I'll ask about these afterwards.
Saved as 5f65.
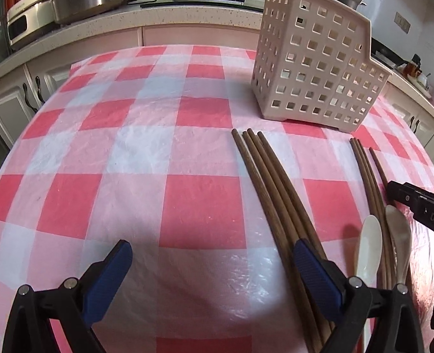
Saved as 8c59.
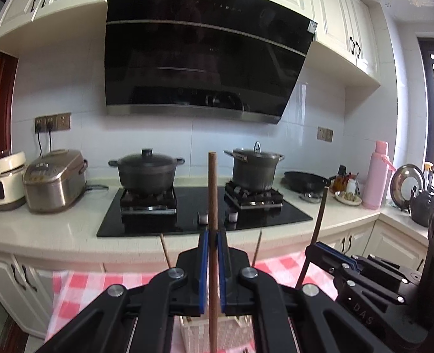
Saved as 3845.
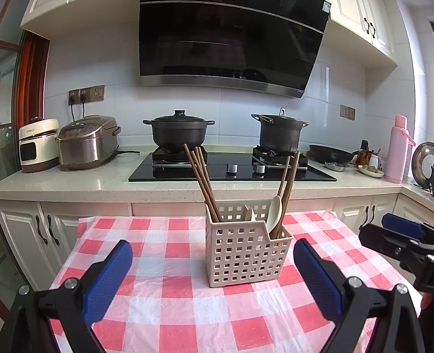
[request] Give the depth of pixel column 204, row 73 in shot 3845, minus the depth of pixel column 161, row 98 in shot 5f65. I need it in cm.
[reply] 67.0 centimetres
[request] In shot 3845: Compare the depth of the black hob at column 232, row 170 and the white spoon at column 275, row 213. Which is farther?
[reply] the black hob
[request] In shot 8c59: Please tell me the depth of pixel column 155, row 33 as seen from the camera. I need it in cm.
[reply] 58.9 centimetres
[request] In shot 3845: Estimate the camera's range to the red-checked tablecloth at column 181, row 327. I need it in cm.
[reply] 23.4 centimetres
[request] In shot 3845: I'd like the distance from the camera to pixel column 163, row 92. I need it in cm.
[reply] 98.7 centimetres
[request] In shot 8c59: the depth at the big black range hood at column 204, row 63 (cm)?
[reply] 73.7 centimetres
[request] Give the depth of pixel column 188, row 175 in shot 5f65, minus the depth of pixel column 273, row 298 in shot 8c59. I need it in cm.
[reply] 9.2 centimetres
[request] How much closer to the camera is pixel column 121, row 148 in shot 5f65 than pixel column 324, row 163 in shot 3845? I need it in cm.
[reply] 85.7 centimetres
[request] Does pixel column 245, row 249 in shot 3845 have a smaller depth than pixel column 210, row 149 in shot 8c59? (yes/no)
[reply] yes
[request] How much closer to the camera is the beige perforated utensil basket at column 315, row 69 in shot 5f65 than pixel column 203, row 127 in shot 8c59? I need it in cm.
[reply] 88.3 centimetres
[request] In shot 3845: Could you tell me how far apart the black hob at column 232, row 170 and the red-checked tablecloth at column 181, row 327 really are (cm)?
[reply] 51.4 centimetres
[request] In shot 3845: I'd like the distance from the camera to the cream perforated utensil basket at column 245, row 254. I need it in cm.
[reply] 30.5 centimetres
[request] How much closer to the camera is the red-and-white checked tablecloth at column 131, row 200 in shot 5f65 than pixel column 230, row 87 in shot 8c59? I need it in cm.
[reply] 71.8 centimetres
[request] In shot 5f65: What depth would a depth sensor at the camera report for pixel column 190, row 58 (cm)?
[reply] 30.6 centimetres
